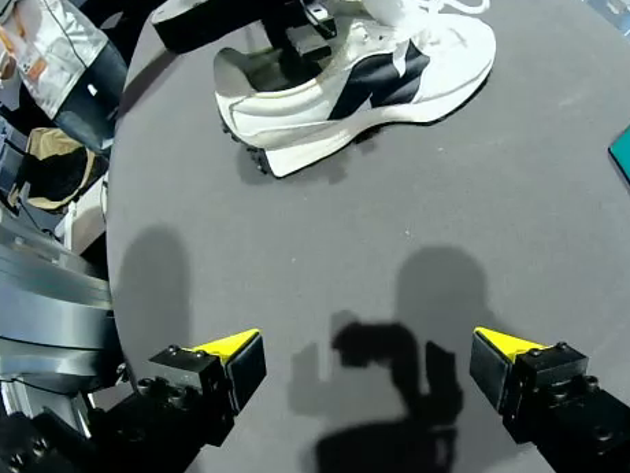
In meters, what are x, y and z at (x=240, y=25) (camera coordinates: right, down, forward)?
(-0.056, -0.134, 0.148)

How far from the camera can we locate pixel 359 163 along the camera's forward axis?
259mm

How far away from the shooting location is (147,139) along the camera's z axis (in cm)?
36.9

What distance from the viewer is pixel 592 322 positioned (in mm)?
156

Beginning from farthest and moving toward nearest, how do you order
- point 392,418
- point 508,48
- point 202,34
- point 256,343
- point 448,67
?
point 508,48 → point 448,67 → point 392,418 → point 202,34 → point 256,343

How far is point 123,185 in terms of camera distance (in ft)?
1.161

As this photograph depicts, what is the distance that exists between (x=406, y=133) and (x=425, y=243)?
11.0cm

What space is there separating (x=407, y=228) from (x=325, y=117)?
0.373 ft

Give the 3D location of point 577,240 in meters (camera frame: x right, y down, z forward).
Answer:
(0.230, 0.005, 0.180)

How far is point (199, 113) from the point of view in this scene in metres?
0.348

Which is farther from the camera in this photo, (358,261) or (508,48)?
(508,48)

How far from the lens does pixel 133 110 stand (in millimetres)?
415

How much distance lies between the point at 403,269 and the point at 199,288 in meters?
0.193

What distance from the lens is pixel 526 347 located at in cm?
8.0

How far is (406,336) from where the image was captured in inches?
8.10

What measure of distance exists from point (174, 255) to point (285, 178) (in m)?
0.146

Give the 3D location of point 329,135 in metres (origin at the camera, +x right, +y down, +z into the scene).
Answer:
(0.011, -0.091, 0.252)

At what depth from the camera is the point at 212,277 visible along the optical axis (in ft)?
0.877

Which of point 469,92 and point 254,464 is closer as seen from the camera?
point 254,464

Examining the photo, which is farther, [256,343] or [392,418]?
[392,418]

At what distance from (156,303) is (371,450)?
0.834 ft

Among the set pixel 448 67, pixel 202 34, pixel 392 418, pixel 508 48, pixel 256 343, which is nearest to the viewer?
pixel 256 343

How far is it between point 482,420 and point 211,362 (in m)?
0.212
